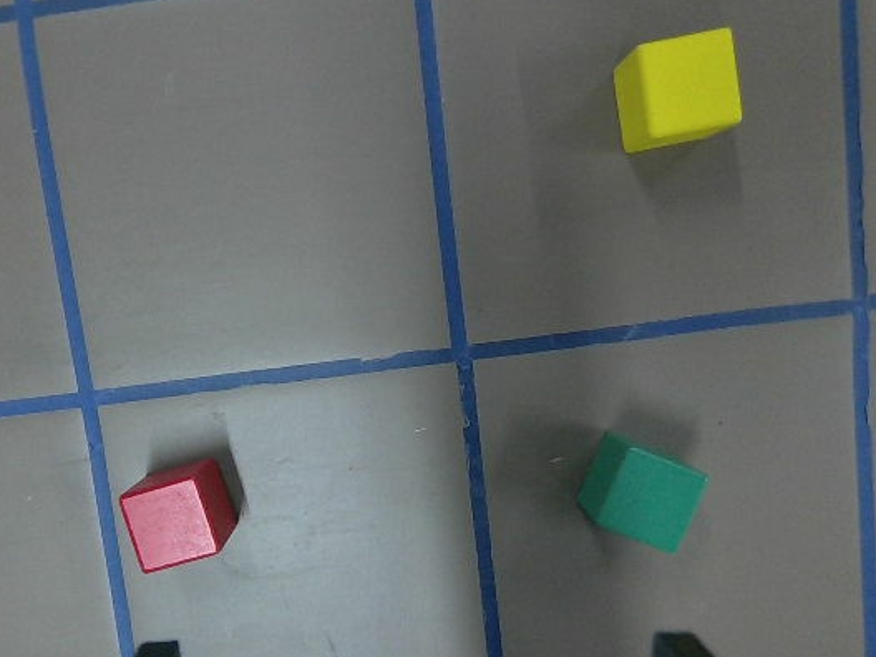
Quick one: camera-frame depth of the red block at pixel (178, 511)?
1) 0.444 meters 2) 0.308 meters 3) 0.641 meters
1)
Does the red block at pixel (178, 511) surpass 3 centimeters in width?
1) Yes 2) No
1)
